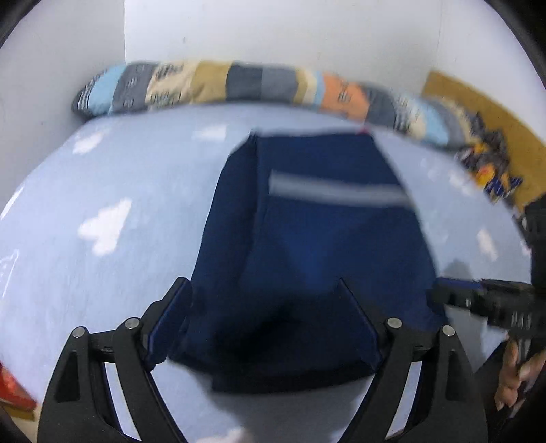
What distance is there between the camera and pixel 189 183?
11.22 inches

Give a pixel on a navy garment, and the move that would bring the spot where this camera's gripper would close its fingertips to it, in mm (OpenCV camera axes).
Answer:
(317, 245), offset (42, -18, 30)

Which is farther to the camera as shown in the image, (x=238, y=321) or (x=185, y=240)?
(x=185, y=240)

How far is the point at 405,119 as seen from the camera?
1.812 ft

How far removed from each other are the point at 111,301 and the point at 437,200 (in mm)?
555

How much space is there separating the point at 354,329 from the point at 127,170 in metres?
0.39

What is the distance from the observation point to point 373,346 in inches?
2.32

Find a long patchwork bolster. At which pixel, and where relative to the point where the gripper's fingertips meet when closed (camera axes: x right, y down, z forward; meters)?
[259,85], offset (-0.014, -0.449, 0.399)

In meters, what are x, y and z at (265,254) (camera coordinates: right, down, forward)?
(0.000, 0.021, 0.146)

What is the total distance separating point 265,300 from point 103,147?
0.51m

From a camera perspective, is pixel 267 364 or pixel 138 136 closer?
pixel 267 364

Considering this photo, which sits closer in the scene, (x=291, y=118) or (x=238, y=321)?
(x=238, y=321)

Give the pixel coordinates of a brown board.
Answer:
[478,102]

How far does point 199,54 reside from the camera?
77.1 cm

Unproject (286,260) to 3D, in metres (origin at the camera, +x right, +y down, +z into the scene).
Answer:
(0.015, 0.026, 0.147)

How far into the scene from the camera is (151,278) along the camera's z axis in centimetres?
18.4

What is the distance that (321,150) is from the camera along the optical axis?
0.26 m

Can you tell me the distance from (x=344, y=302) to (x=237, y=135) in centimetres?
40.0

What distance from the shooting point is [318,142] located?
26.7 centimetres

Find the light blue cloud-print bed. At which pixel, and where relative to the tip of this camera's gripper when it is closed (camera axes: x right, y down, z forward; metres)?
(102, 191), offset (-0.259, -0.088, 0.131)

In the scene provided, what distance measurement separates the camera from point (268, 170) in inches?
8.35
